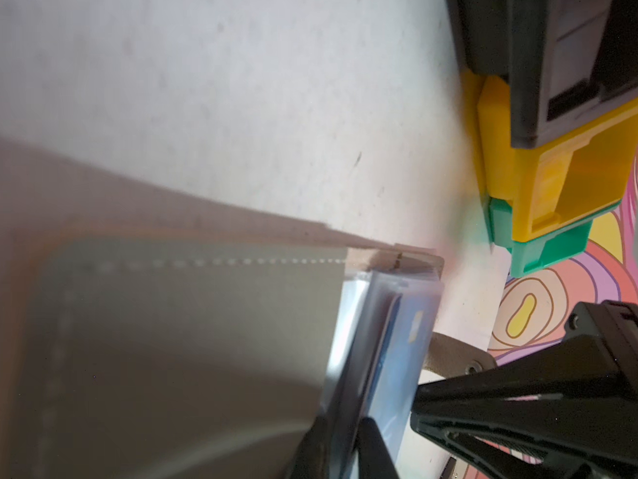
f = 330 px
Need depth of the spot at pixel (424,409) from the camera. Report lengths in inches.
5.6 in
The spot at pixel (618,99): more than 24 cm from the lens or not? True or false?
false
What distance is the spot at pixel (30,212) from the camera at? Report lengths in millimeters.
35 mm
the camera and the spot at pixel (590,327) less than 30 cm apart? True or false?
true
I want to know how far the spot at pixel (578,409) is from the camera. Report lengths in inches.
4.4 in
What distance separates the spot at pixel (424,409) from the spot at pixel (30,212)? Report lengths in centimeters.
15.2 cm
